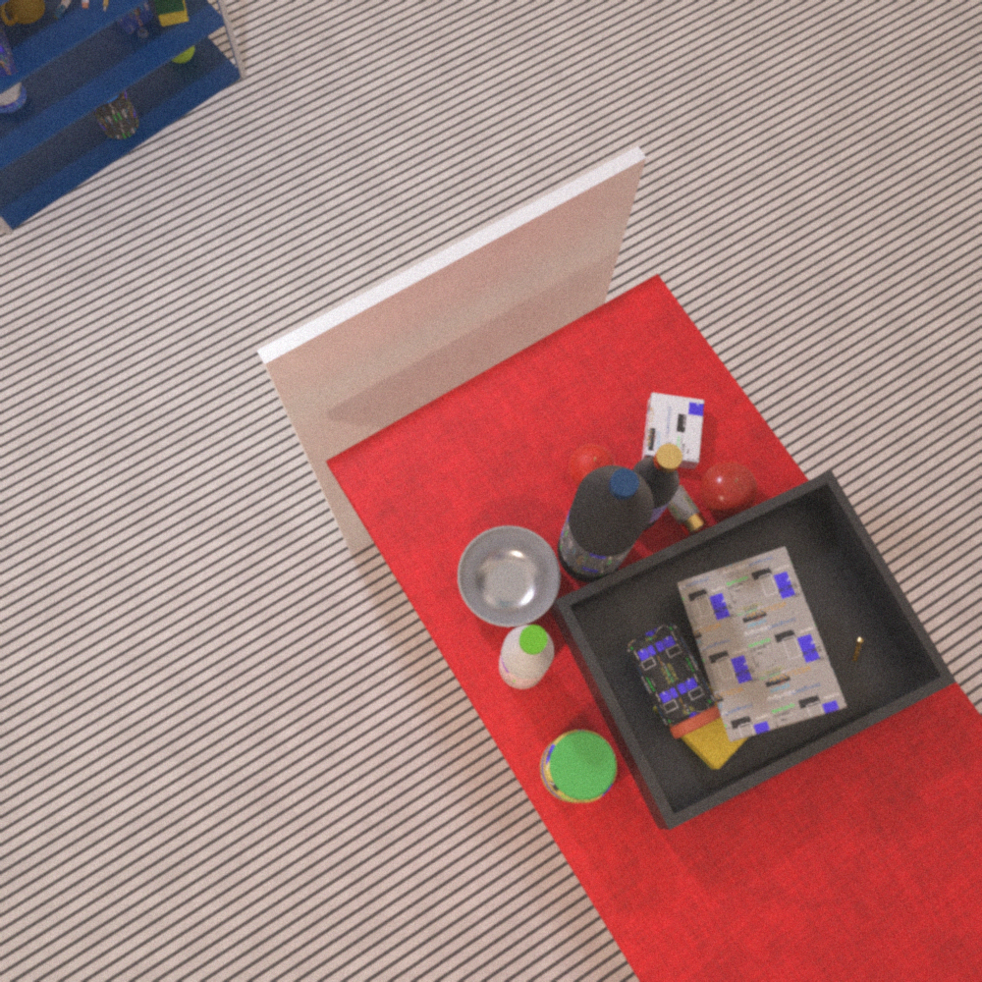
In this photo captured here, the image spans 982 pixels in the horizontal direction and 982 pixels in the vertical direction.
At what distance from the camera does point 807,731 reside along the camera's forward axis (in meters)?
1.320

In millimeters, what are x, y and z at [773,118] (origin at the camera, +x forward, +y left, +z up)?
(2595, -705, 931)

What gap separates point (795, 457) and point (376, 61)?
56.11 inches

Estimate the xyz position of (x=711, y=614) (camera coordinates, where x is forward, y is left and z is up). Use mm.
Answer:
(1282, -272, -152)

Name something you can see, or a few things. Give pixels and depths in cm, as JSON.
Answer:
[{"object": "box", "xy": [674, 426], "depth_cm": 140.2}, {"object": "bowl", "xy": [509, 575], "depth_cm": 136.6}]

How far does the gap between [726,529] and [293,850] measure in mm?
1227

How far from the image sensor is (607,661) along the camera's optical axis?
1.338m

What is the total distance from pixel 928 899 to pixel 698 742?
0.337m

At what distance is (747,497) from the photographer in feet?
4.413

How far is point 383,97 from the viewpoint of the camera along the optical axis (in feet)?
8.472

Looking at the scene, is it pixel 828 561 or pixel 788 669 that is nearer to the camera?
pixel 788 669

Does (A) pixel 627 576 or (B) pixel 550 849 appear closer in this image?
(A) pixel 627 576

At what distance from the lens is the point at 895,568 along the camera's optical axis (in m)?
2.274

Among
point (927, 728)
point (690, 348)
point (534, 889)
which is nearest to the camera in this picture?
point (927, 728)

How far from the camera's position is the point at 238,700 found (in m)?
2.157

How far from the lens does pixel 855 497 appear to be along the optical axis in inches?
91.24

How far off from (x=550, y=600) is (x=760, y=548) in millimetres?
298

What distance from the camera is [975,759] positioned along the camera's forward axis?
1.318 m
